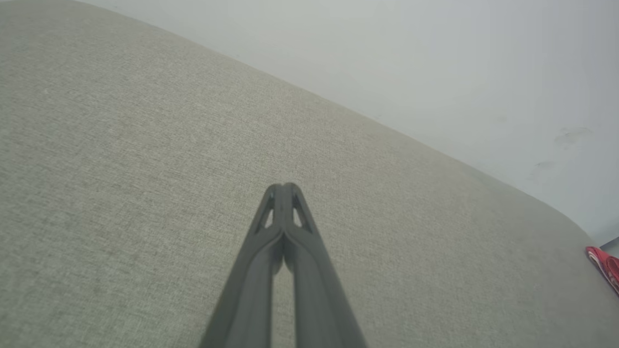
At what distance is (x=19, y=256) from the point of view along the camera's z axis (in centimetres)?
13.0

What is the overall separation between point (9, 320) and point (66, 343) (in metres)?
0.03

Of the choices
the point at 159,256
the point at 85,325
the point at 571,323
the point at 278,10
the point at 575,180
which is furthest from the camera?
the point at 575,180

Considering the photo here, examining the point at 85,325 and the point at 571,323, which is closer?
the point at 85,325

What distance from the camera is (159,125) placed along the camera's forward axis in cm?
23.2

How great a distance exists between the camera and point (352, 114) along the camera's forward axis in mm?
442

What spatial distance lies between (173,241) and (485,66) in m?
0.70

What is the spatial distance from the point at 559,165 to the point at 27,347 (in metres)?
1.05

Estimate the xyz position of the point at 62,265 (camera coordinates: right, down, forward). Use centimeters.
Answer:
(-13.7, 5.1, 13.7)

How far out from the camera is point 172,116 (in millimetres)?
249

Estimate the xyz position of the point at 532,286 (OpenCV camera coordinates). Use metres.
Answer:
(0.250, 0.126, 0.304)

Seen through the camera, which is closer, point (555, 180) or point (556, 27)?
point (556, 27)

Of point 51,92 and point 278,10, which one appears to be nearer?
point 51,92

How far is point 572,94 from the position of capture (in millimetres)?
626

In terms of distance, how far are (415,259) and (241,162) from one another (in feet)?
0.60

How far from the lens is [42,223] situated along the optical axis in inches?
5.70

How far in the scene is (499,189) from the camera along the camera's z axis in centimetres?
47.4

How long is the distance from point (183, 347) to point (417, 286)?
185 millimetres

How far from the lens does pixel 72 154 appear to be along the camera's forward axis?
0.18 meters

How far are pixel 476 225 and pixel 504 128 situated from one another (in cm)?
48.4

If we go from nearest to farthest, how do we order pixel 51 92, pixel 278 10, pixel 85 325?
1. pixel 85 325
2. pixel 51 92
3. pixel 278 10

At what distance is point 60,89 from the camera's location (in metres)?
0.22

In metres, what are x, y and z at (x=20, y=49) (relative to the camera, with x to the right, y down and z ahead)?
(-0.283, -0.122, 0.232)
